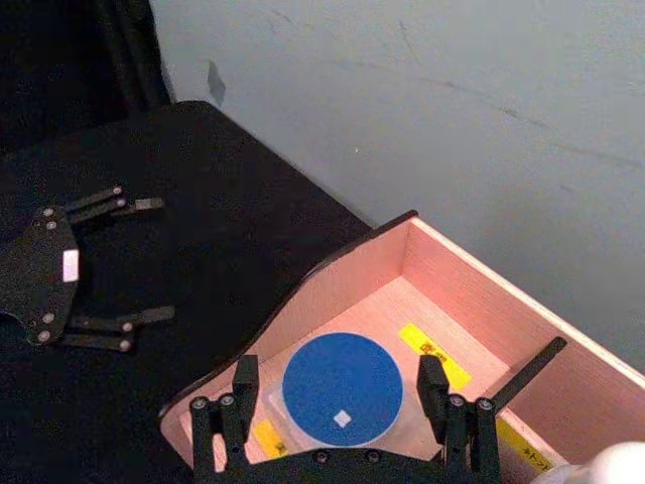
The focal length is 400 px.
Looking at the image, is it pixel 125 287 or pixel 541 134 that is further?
pixel 125 287

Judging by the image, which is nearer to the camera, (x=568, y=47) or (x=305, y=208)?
(x=568, y=47)

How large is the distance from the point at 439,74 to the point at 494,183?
9.2 centimetres

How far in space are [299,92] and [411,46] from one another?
18.2cm

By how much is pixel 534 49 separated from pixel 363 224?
0.252 meters

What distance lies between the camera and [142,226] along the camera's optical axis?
462mm

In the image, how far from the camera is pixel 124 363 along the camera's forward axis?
1.099 feet

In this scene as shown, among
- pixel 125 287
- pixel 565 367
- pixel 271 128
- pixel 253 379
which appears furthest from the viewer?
pixel 271 128

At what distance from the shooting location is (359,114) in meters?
0.392

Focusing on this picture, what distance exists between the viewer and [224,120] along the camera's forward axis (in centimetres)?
64.3

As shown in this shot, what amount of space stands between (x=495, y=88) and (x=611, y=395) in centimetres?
19.5

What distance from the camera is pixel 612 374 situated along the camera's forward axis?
179 mm

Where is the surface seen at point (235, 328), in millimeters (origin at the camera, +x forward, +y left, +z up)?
(360, 77, -78)

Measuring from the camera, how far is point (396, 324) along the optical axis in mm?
258

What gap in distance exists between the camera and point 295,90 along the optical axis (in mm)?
462

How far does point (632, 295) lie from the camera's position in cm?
25.5

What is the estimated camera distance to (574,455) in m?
0.225

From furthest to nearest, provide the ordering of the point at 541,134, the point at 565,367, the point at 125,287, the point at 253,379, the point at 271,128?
the point at 271,128 → the point at 125,287 → the point at 541,134 → the point at 565,367 → the point at 253,379

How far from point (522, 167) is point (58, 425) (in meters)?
0.391

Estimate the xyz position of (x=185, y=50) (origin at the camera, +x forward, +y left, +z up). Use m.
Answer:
(0.675, 0.230, 0.328)

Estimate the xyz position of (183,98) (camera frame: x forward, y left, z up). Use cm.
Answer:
(80.1, 27.6, 29.2)

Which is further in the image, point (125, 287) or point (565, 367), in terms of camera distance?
point (125, 287)

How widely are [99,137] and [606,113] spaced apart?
64.5cm
